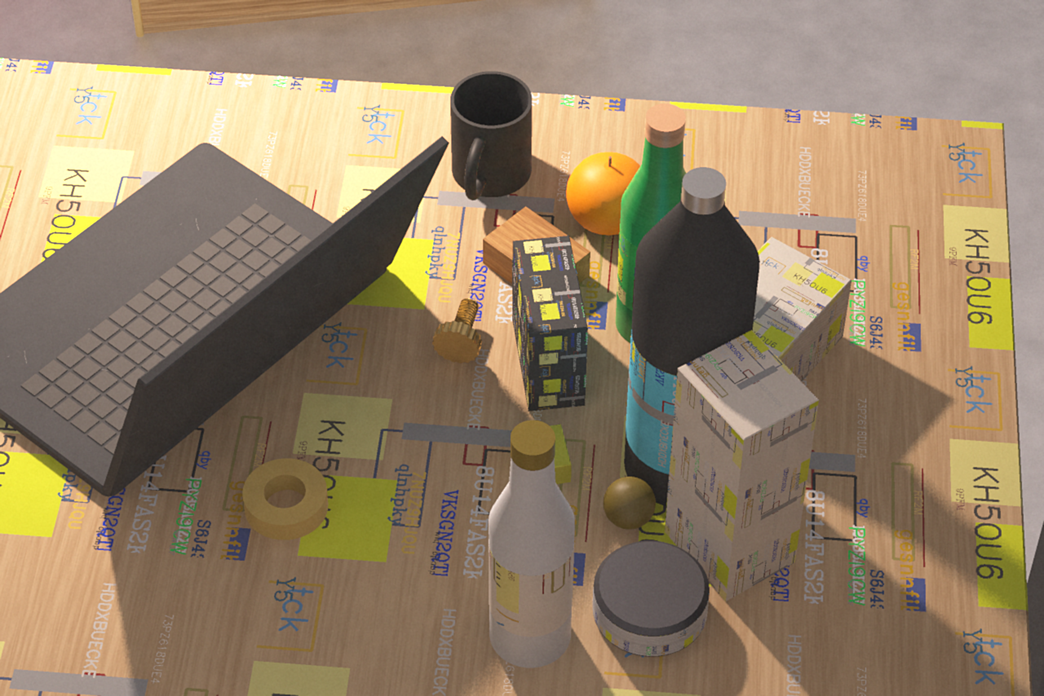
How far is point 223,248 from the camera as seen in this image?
211.5 cm

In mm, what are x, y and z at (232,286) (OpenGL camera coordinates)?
(-236, 50, -2086)

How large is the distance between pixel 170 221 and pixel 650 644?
22.71 inches

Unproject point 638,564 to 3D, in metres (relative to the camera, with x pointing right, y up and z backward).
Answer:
(0.085, -0.159, -1.880)

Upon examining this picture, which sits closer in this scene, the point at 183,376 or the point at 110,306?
the point at 183,376

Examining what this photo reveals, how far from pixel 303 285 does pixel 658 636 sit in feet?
1.230

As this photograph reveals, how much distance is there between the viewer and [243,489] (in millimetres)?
1943

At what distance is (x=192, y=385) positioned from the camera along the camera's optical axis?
74.46 inches

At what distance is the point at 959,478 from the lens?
1977mm

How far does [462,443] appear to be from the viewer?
6.553ft

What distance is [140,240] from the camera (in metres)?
2.121

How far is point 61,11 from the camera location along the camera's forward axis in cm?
369.2

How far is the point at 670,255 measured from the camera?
1.776m

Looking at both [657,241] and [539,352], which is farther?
[539,352]

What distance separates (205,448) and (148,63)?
5.652 ft

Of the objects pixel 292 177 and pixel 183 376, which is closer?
pixel 183 376

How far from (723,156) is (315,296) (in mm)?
421

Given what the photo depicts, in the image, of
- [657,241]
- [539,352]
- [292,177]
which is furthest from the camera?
[292,177]

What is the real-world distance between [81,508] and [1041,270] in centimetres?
176.3

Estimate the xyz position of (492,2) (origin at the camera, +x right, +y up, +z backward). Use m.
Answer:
(-0.043, 0.501, -3.709)

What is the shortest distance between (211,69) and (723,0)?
746mm

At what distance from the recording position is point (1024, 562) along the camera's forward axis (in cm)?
192.7

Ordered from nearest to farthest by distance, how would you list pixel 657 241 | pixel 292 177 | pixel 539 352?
pixel 657 241
pixel 539 352
pixel 292 177
